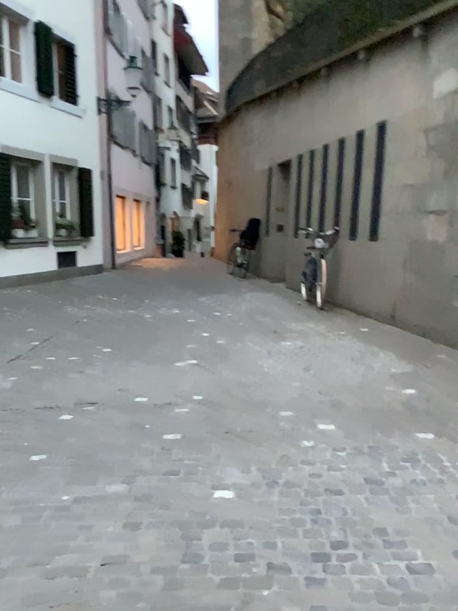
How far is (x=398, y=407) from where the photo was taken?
15.3ft

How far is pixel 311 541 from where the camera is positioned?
9.43ft

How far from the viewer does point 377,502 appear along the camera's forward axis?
323cm

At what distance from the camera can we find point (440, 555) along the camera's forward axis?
2.70 meters

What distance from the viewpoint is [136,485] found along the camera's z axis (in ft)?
11.6

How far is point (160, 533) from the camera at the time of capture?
299 cm

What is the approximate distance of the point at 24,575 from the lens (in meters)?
2.67

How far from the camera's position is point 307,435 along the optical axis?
419 cm
